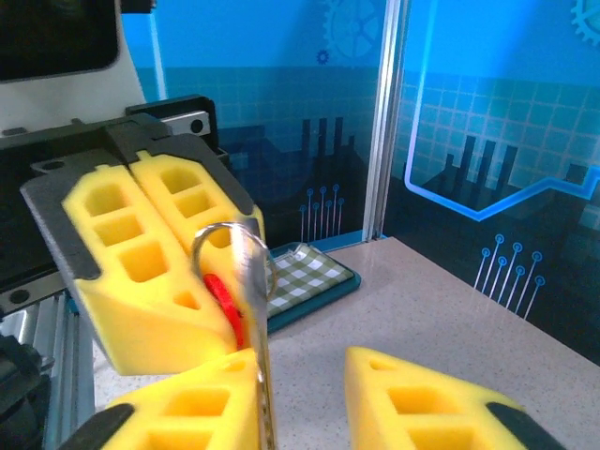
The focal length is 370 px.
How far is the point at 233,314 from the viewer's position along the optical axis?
0.09 metres

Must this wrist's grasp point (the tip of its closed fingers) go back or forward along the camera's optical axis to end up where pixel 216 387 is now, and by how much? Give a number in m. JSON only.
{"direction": "back", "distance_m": 0.022}

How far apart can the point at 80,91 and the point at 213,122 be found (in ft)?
0.17

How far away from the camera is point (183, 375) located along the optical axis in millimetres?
75

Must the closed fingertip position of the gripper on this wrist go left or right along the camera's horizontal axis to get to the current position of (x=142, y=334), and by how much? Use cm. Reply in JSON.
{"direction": "left", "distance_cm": 3.9}

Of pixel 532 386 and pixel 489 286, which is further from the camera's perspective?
pixel 489 286

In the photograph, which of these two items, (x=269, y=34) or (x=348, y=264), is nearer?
(x=269, y=34)

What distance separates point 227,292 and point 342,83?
0.80m

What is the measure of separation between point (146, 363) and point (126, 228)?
36 mm

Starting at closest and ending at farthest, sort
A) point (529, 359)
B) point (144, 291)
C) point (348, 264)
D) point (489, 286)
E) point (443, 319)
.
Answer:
point (144, 291)
point (529, 359)
point (443, 319)
point (489, 286)
point (348, 264)

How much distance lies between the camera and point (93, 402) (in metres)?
0.49

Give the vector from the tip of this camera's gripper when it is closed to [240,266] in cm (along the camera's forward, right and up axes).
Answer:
(0.2, -1.7, 2.5)

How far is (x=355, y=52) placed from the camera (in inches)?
31.16

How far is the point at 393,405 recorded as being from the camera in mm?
65

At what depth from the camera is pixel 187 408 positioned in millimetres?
73

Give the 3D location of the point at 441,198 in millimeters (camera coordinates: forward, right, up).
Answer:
(802, 306, 67)

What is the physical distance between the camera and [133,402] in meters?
0.07

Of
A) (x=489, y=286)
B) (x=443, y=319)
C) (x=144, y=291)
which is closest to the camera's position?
(x=144, y=291)

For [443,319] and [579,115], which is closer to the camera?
[579,115]

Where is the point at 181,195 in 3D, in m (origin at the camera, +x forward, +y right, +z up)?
(0.107, -0.035, 0.010)

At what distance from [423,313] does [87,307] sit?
0.67 meters

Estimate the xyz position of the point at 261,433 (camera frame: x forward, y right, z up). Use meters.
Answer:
(0.079, -0.009, -0.044)

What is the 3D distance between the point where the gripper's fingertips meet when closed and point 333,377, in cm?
48.8

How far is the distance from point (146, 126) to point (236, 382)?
0.296ft

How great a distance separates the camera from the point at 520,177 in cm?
63.8

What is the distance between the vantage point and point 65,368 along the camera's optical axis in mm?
543

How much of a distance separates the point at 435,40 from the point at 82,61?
79.3 cm
